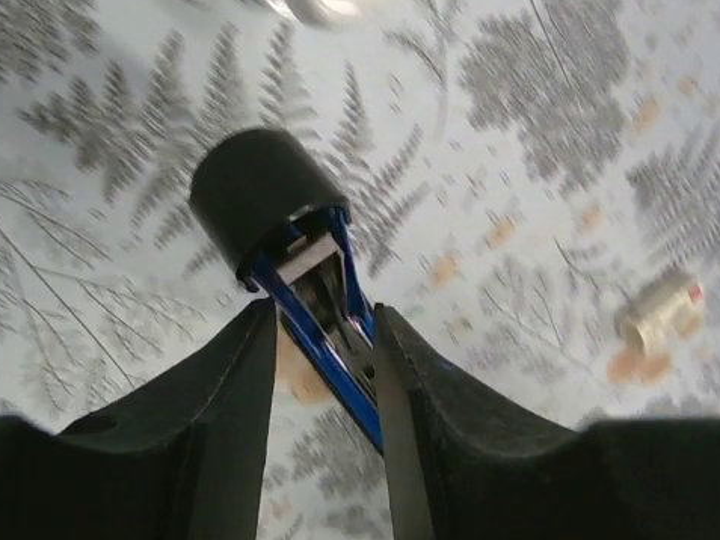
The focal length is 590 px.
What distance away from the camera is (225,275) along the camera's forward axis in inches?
9.22

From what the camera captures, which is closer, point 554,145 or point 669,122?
point 554,145

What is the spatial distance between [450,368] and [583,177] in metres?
0.23

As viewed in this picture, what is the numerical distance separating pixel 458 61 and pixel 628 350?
10.92 inches

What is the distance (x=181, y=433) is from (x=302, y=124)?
0.541 feet

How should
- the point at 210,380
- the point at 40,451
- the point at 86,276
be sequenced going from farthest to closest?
the point at 86,276 → the point at 210,380 → the point at 40,451

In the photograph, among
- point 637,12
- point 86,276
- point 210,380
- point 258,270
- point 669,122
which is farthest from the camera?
point 669,122

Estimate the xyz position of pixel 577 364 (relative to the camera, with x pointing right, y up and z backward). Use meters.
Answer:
(0.142, -0.062, -0.399)

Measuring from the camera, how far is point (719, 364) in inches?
20.03

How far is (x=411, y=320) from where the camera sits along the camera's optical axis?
11.79 inches

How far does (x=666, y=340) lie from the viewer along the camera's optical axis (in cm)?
44.1

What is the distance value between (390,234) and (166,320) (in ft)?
0.33

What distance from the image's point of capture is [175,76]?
18.5 centimetres

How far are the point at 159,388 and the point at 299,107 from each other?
145 mm

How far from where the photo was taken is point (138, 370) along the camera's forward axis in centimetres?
23.8

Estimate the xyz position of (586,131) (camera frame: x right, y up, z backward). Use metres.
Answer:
(0.109, 0.067, -0.288)

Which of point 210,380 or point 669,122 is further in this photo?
point 669,122

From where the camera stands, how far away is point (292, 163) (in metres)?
0.16

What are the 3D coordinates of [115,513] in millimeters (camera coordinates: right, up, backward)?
(-19, -19, -46)

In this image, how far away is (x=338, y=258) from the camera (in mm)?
164

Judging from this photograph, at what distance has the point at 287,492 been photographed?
0.33m

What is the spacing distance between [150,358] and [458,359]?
6.72 inches

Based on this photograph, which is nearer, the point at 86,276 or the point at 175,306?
the point at 86,276
